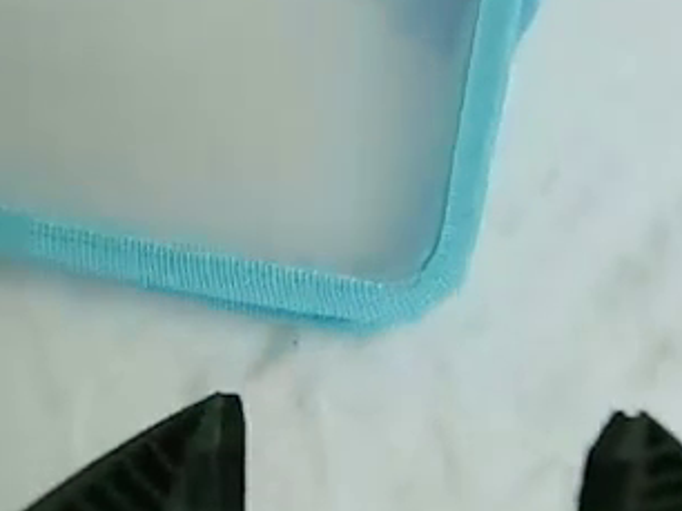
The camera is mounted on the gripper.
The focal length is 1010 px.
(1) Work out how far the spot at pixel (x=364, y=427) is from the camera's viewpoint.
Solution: Approximately 0.256 meters.
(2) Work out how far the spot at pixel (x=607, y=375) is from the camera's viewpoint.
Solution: Approximately 0.264 meters.
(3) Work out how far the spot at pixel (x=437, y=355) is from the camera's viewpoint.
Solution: Approximately 0.260 meters.
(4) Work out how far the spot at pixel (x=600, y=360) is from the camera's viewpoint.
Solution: Approximately 0.265 meters.
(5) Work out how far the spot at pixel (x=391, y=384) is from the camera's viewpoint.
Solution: Approximately 0.258 meters.
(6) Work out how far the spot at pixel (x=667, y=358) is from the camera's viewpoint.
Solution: Approximately 0.267 meters.
